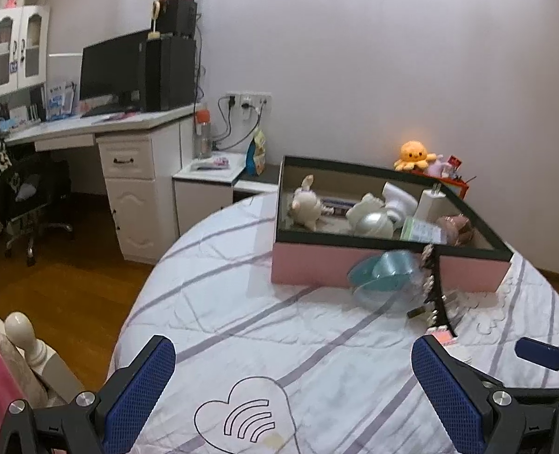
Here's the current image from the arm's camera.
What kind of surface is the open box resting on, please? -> A table with a white marble-patterned cover.
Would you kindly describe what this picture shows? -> A gripper reaches over a table holding an open box of assorted items, a roll of tape and a small dark tower model, with a desk and computer in the room behind.
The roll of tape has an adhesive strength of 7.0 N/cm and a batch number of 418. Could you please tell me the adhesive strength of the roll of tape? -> The roll of tape has an adhesive strength of 7.0 N/cm.
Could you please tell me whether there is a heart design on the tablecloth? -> Yes, there is.
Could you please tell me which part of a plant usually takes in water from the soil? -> The roots.
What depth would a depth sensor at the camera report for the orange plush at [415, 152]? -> 1.227 m
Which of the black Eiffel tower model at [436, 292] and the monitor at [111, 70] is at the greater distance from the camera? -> the monitor
